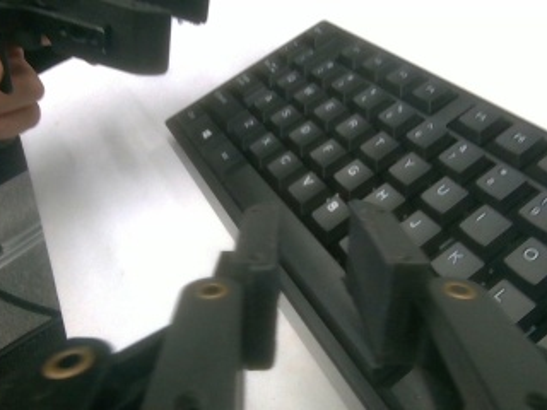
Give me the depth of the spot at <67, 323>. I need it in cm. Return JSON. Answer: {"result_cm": 18.3}
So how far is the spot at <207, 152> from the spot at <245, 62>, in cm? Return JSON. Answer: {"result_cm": 11.0}
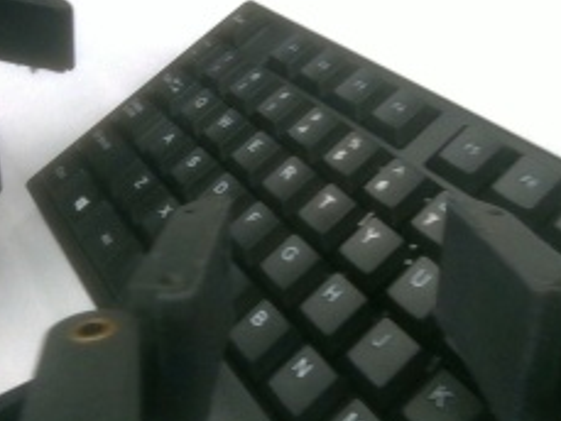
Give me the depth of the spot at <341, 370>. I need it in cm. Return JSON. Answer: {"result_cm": 13.6}
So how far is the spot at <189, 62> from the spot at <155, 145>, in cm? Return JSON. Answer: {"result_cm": 4.6}
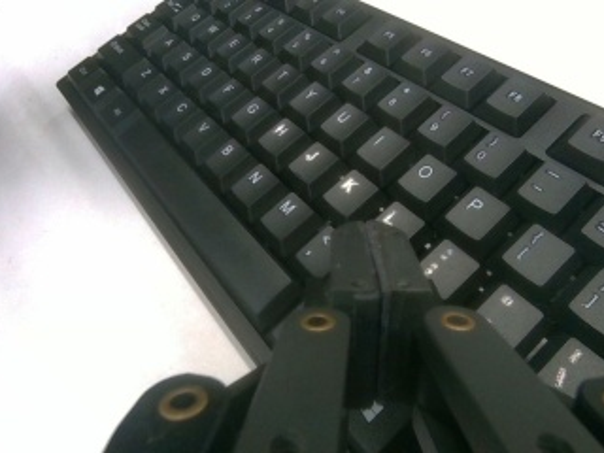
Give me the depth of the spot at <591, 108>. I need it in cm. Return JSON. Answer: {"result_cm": 12.0}
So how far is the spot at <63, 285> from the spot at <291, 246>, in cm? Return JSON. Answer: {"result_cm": 10.4}
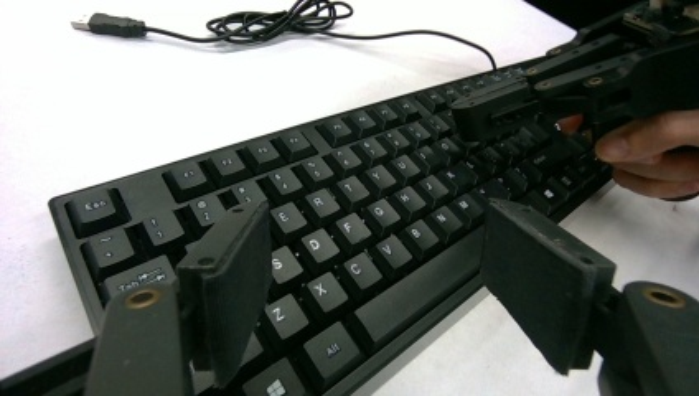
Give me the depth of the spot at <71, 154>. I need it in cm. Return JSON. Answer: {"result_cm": 18.4}
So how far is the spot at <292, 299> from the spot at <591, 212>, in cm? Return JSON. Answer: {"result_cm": 22.1}
